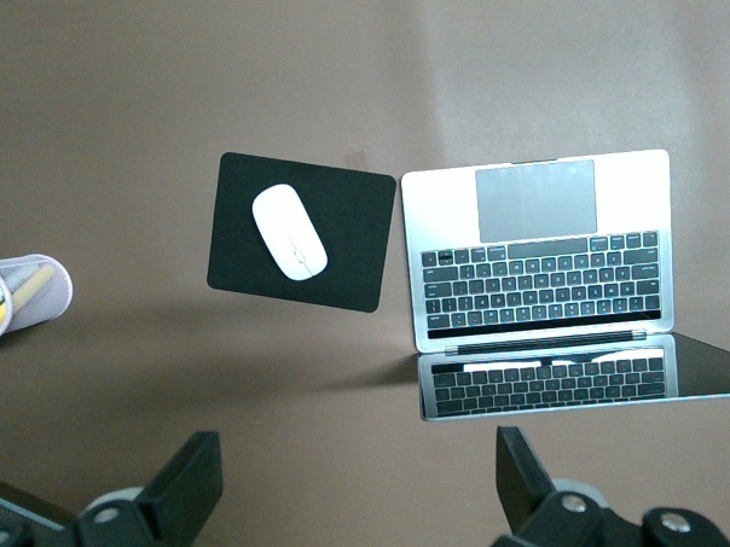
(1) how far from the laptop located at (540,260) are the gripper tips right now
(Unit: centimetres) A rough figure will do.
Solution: 42 centimetres
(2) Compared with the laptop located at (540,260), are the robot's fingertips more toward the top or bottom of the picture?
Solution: bottom
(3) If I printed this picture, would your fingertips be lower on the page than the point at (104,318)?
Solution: yes
